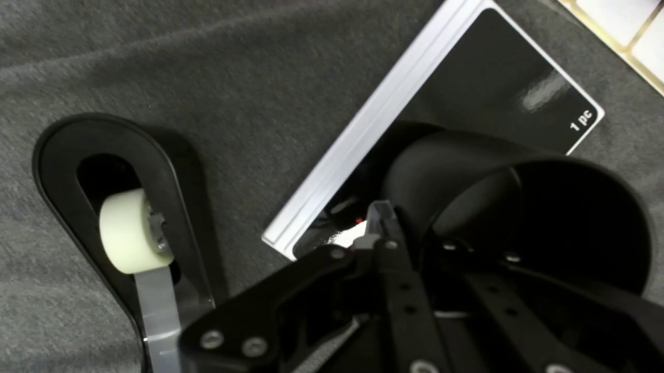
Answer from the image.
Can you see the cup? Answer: yes
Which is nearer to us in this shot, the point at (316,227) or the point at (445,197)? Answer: the point at (445,197)
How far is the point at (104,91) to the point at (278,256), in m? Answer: 0.146m
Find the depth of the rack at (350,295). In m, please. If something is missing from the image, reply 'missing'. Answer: missing
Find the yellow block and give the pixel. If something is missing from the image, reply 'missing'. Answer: missing
